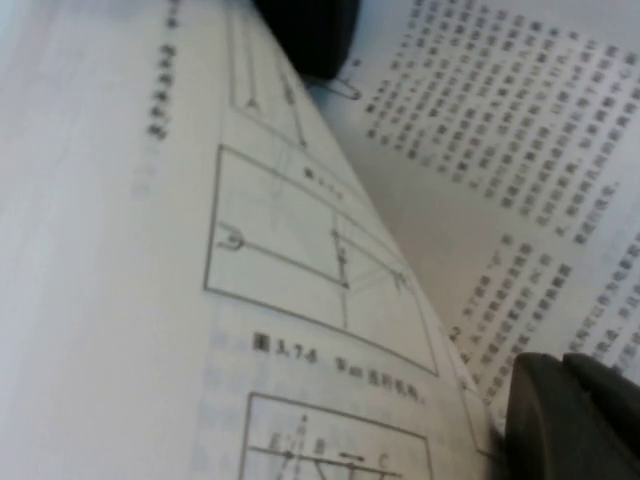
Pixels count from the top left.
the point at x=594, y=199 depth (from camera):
0.169 meters
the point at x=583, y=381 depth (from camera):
0.097 meters
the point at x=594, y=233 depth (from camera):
0.167 meters
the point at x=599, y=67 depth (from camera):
0.171 meters
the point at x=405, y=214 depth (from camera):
0.201 meters
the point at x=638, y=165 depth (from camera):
0.164 meters
